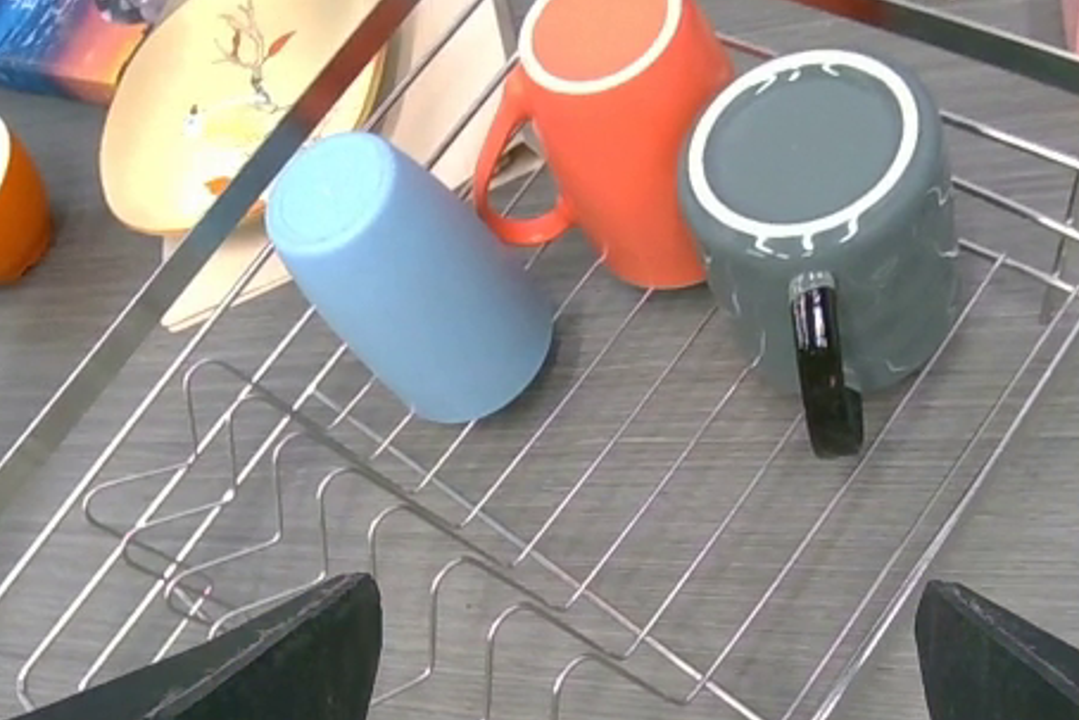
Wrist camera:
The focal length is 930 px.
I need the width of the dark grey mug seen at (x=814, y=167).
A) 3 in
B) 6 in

A)

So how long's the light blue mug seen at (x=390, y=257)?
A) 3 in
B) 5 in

B)

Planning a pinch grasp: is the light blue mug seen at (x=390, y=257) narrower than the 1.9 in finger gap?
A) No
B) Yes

A)

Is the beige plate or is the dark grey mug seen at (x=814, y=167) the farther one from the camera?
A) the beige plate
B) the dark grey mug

A)

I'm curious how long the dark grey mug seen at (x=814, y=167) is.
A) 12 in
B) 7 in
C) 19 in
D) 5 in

D)

